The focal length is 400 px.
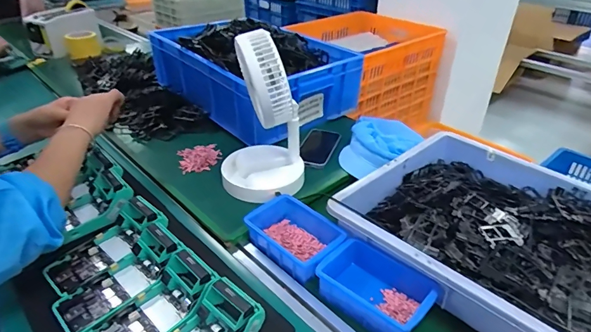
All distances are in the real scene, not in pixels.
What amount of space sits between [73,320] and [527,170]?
0.74 meters

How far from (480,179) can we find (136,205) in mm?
611

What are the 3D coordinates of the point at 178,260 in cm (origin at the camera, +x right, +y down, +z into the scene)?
(-15.4, 12.4, 52.7)

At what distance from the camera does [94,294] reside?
525 mm

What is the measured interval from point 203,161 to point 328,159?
25.2cm

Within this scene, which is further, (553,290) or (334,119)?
(334,119)

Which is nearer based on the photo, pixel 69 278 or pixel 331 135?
pixel 69 278

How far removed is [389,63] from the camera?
1.31 meters

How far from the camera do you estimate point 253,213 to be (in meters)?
0.64

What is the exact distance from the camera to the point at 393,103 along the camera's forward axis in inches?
58.16

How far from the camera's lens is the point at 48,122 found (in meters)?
0.72

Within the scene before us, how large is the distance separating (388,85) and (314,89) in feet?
2.05

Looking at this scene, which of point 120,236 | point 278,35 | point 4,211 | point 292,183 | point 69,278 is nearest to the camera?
point 4,211

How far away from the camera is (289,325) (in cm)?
53.0

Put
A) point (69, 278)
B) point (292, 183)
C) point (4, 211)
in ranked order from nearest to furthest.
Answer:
point (4, 211), point (69, 278), point (292, 183)

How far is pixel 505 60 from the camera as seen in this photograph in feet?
8.21

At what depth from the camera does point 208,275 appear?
0.50 m

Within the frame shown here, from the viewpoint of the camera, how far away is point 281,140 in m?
0.88

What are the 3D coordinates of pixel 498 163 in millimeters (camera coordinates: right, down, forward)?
(380, -4, 747)

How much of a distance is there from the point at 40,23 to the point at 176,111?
485mm

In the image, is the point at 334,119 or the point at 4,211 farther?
the point at 334,119

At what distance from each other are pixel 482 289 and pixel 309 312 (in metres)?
0.22

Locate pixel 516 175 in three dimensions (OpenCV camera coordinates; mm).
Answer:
(401, 18, 726)
